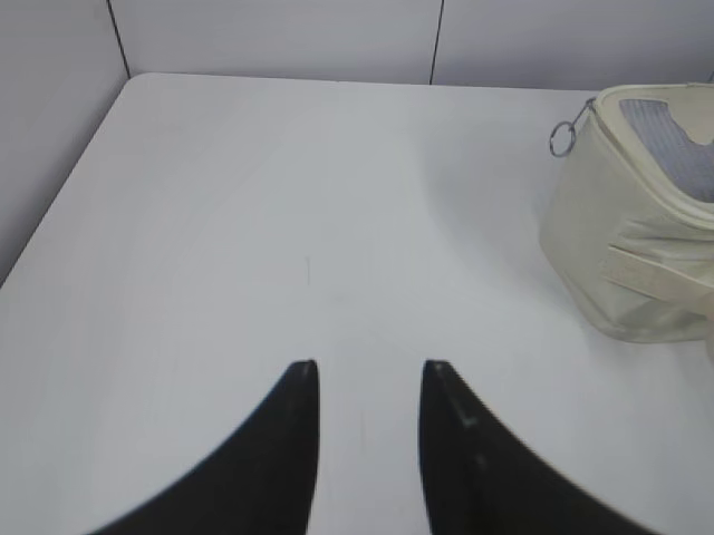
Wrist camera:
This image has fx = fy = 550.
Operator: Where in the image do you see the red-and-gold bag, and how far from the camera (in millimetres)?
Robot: The camera can't see the red-and-gold bag from here.
